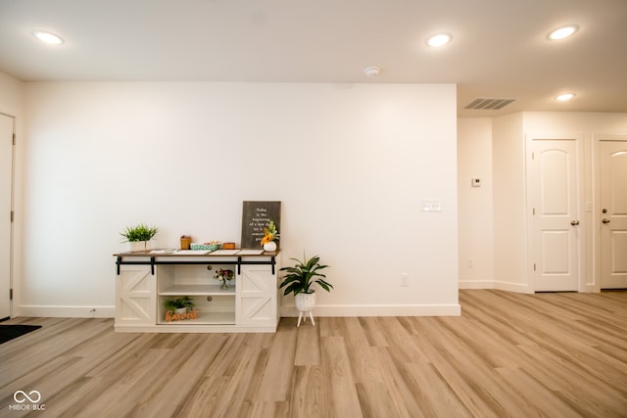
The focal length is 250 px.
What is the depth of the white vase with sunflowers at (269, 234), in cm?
274.2
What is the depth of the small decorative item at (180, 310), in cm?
269.9
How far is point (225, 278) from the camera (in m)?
2.781
